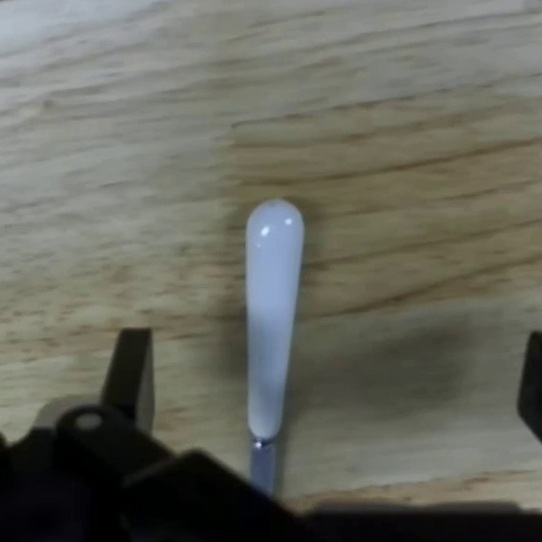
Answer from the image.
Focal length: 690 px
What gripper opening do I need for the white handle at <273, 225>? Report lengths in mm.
11 millimeters
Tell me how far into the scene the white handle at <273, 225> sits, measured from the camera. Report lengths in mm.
162 millimeters
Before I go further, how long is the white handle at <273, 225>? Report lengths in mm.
62 millimeters
